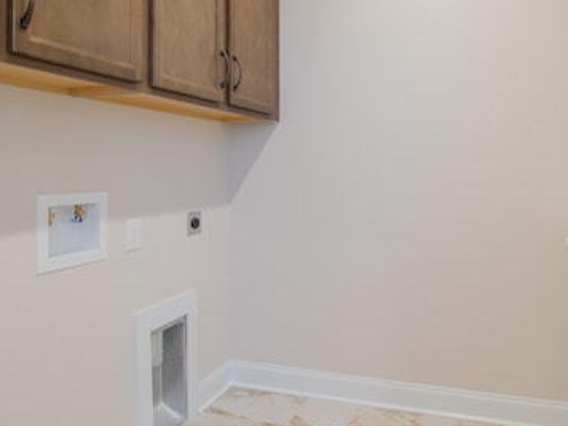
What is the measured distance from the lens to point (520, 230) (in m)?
2.07

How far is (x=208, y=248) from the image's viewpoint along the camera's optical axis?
2.49 metres

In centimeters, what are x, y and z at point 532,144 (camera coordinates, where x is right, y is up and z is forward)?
(114, 31, 201)

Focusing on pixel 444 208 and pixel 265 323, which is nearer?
pixel 444 208

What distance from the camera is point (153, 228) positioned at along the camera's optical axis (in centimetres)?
210

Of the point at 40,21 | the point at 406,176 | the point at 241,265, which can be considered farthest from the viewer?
the point at 241,265

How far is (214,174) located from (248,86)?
54 centimetres

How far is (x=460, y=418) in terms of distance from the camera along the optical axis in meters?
2.23

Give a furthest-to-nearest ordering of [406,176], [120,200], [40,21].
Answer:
[406,176], [120,200], [40,21]

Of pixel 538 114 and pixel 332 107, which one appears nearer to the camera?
pixel 538 114

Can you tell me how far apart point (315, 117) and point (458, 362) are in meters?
1.42

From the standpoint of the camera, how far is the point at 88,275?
1805 millimetres

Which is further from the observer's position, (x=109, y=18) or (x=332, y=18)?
(x=332, y=18)

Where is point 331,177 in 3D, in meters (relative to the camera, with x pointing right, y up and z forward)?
(0.25, 0.19, 2.43)

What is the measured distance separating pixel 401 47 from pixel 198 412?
6.69 ft

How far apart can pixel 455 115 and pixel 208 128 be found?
1245 millimetres

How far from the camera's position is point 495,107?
2059mm

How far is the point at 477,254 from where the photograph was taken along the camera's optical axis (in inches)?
85.2

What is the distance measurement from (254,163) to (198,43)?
0.87 m

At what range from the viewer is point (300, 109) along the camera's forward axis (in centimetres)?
246

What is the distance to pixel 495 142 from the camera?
2074 mm

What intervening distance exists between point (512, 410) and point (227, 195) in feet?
5.83

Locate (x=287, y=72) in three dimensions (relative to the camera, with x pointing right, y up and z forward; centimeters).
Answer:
(3, 76, 247)
